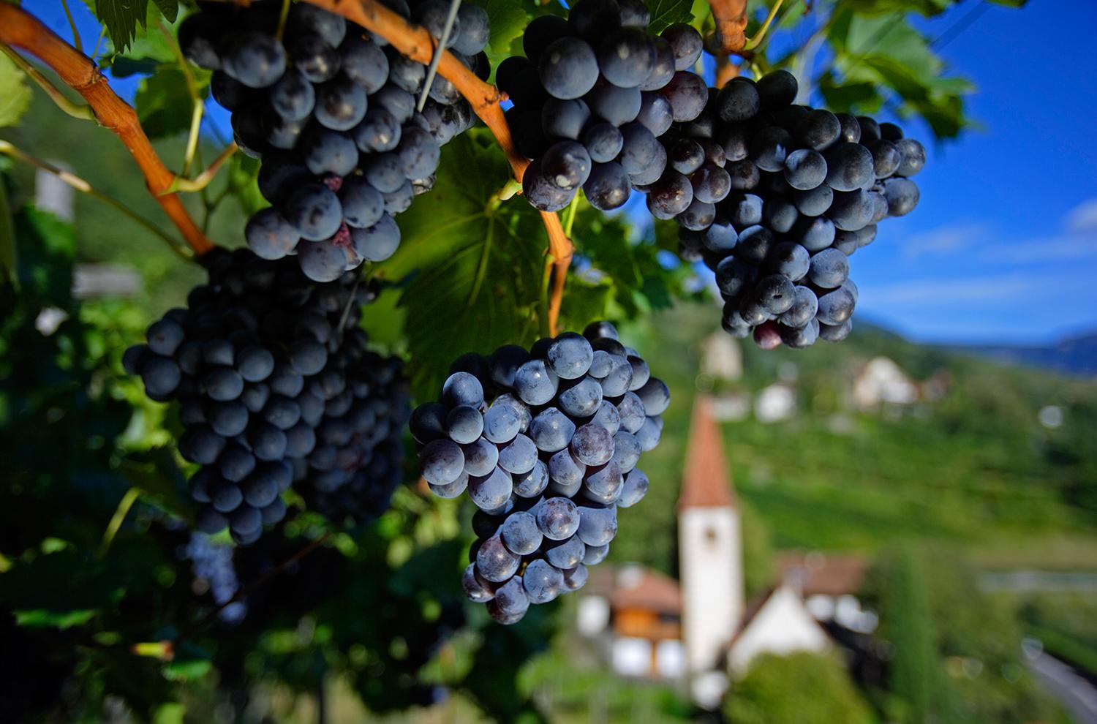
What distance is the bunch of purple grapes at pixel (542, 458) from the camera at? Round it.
approximately 45 cm
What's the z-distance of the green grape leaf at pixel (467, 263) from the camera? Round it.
approximately 47 cm
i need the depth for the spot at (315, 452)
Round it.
approximately 48 cm
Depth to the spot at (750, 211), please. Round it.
approximately 45 cm
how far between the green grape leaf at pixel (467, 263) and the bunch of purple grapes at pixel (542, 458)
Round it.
approximately 12 cm
